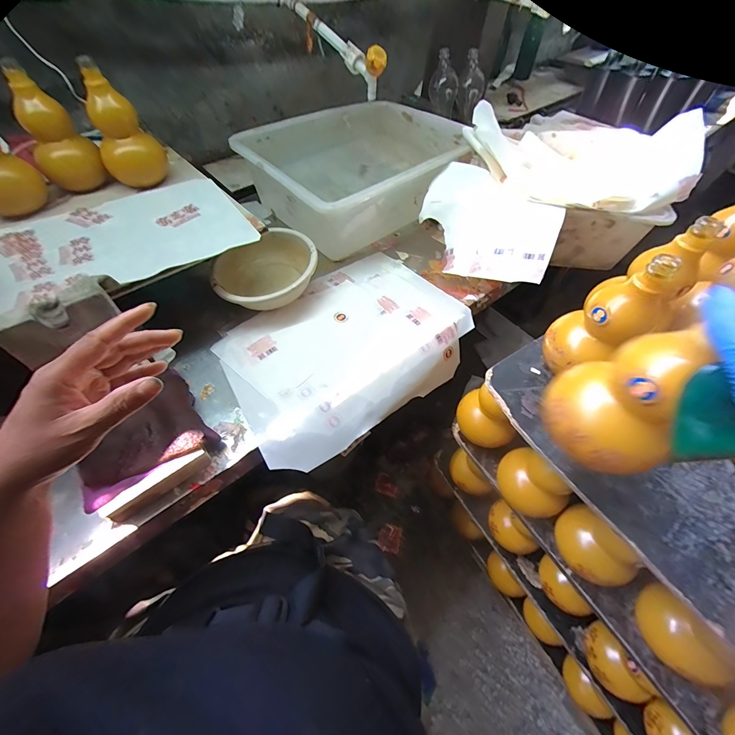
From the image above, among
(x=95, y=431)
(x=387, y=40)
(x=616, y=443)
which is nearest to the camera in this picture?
(x=95, y=431)

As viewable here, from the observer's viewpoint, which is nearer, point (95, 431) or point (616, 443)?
point (95, 431)

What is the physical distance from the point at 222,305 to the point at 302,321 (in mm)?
147

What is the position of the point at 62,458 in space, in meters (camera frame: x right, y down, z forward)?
(-0.220, 0.066, 0.238)

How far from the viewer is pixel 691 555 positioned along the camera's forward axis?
33.6 cm

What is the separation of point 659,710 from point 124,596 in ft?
2.62

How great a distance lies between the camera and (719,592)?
318 millimetres

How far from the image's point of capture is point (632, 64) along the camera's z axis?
941 mm

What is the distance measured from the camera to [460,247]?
625mm

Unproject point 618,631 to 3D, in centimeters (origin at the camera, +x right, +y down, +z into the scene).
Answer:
(34.2, 36.0, 45.2)

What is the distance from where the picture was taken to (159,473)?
400 millimetres

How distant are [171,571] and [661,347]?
2.006 ft

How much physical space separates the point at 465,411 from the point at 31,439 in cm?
53.4

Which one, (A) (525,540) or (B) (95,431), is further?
(A) (525,540)

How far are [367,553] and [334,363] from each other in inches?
11.46

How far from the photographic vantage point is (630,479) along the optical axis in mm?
378

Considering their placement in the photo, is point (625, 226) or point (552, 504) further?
point (625, 226)

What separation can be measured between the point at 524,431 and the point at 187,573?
498mm

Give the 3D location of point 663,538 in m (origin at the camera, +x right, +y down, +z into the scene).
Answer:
(0.307, 0.177, 0.344)

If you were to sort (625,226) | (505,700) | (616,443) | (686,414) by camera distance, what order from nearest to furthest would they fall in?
(686,414) → (616,443) → (625,226) → (505,700)

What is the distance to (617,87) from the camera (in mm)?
978

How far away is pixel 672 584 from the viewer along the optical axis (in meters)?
0.32

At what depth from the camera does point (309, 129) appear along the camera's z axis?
80.5 cm
